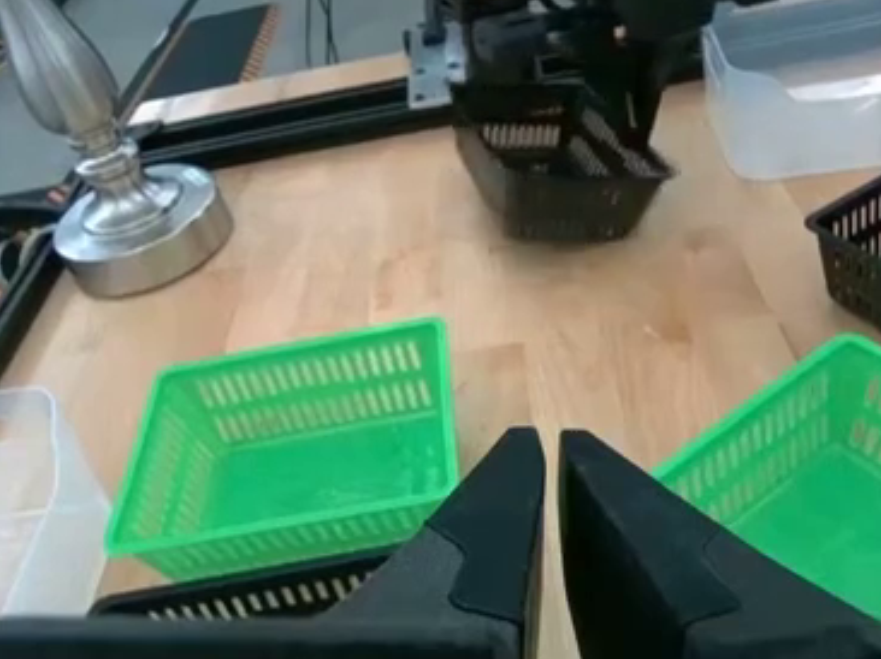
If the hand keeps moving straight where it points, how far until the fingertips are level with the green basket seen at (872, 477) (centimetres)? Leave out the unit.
20.4

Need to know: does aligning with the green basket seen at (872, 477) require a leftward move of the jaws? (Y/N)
N

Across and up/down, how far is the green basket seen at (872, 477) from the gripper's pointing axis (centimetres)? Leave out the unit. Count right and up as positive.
(16.3, -11.8)

